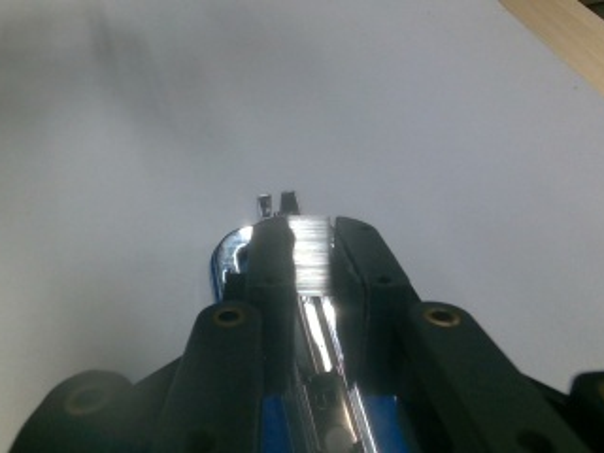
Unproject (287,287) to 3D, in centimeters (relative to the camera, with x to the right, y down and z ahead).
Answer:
(-0.3, 1.1, 7.6)

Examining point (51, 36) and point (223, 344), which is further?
point (51, 36)

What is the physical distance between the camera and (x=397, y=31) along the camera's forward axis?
0.290 metres

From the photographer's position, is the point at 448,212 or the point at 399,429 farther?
the point at 448,212

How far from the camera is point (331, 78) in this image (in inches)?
10.10

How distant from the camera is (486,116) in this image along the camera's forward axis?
243 mm

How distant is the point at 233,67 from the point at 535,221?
19.2 centimetres

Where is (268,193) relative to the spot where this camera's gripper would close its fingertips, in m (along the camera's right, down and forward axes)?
(-0.017, -0.023, 0.090)

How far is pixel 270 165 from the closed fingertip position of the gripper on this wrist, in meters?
0.110

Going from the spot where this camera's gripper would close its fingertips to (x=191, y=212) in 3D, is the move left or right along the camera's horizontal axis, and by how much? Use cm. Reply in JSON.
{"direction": "left", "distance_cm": 5.4}

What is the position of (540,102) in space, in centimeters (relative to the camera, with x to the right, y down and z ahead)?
(14.1, -7.3, 25.3)

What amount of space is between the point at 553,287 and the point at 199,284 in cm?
15.2

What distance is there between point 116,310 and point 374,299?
0.128 meters

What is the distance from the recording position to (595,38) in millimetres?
328

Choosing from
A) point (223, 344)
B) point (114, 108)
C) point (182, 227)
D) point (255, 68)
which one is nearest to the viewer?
point (223, 344)

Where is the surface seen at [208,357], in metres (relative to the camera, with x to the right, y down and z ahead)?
(-0.014, 0.020, 0.060)

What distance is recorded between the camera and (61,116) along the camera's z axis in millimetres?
225

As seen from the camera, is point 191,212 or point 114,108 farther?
point 114,108

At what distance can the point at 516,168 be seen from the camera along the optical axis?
22.1 centimetres

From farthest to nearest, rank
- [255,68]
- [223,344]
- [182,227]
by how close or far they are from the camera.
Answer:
[255,68] → [182,227] → [223,344]

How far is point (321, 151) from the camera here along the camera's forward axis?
0.726 ft

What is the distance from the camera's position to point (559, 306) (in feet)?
0.586

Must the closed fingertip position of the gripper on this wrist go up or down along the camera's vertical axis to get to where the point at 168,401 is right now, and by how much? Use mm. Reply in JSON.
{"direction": "down", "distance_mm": 16}

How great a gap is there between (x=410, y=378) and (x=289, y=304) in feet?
0.079

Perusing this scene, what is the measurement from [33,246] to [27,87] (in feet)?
0.392

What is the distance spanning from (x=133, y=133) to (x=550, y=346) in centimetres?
22.2

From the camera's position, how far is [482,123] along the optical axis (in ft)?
0.787
